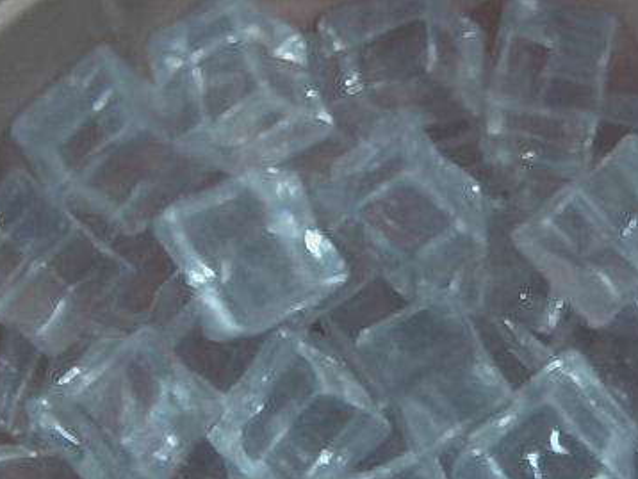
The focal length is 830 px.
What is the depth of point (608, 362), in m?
0.148
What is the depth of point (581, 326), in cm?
14.6
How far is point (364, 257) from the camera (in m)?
0.147
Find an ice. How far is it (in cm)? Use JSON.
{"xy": [248, 246], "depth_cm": 14.6}
